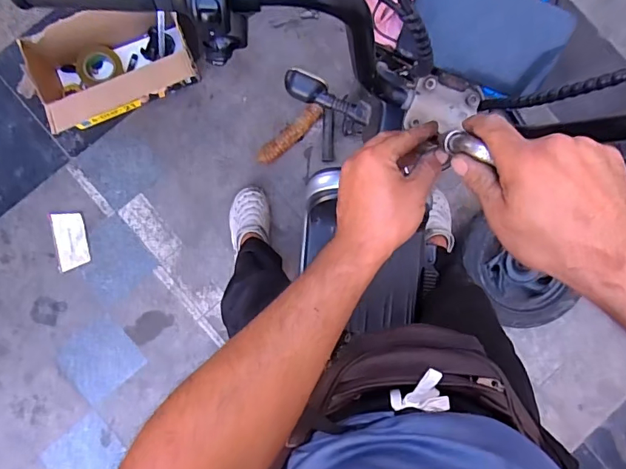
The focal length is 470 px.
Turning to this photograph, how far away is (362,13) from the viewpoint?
33.0 centimetres

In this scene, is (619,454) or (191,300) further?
(619,454)

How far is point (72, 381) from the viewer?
1361 millimetres

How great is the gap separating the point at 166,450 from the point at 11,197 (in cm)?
137.2

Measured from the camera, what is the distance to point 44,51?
1307 millimetres

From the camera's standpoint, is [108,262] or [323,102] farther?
[108,262]

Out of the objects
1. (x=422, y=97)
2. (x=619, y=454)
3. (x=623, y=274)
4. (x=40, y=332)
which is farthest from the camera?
(x=619, y=454)

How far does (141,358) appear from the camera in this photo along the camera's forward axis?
4.480 feet

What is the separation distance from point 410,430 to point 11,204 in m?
1.43

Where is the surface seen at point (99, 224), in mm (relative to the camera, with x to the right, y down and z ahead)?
(-635, -30, 1400)

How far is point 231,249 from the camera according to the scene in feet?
4.59

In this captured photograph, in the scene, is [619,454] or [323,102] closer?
[323,102]

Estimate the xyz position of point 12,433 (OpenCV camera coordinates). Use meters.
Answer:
(-0.865, 0.574, 1.353)

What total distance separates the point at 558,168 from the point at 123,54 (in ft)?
4.58

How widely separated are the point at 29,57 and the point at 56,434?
1061mm

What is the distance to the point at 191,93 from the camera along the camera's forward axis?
1418mm

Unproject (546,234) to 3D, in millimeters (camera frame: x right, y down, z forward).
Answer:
(154, 0, 309)

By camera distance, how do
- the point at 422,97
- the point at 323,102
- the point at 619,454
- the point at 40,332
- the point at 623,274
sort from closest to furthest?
the point at 623,274 < the point at 422,97 < the point at 323,102 < the point at 40,332 < the point at 619,454

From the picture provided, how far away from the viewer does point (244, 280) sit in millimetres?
1004

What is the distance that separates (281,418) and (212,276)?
1069 mm

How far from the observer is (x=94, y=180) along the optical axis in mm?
1408

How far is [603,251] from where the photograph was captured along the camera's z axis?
293 mm

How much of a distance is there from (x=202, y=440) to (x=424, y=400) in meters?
0.25
